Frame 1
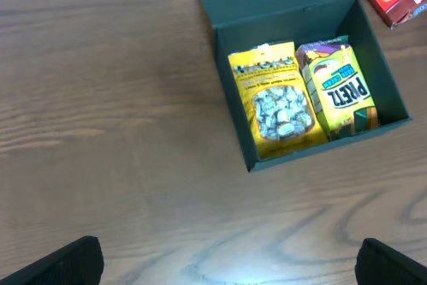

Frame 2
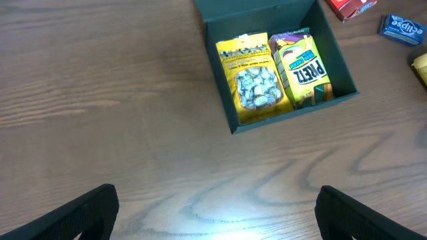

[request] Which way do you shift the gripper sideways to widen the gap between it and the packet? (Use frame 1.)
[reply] left
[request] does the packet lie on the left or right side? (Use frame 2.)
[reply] right
